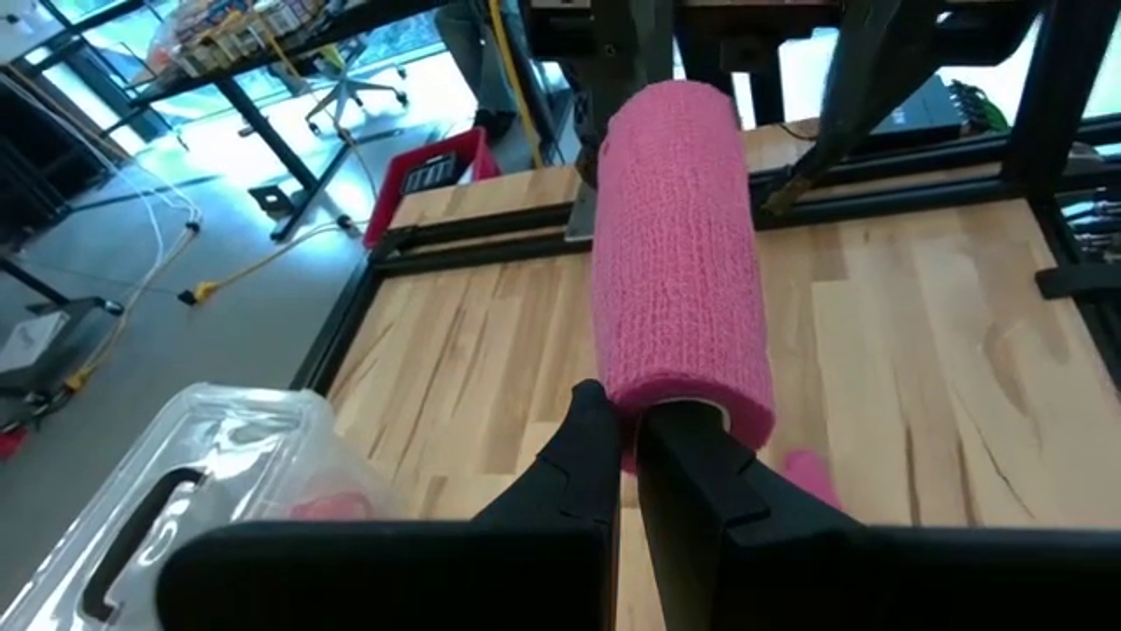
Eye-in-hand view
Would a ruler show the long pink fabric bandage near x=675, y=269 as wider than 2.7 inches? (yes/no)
no
